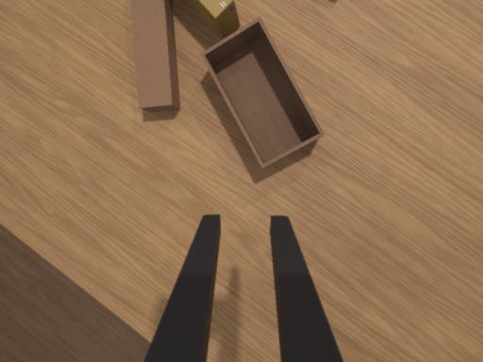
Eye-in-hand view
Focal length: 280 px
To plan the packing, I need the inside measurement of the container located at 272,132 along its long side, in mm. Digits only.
99
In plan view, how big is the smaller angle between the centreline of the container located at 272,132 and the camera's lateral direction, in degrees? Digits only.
61
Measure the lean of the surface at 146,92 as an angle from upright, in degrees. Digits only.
90
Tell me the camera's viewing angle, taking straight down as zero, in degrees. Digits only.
8
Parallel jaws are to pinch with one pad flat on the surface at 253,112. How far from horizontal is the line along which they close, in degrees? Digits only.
90
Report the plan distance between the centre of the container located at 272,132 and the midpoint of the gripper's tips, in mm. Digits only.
79
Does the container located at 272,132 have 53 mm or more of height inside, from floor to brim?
No.
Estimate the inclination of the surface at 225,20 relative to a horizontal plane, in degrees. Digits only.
90
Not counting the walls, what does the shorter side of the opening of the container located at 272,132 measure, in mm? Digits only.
49
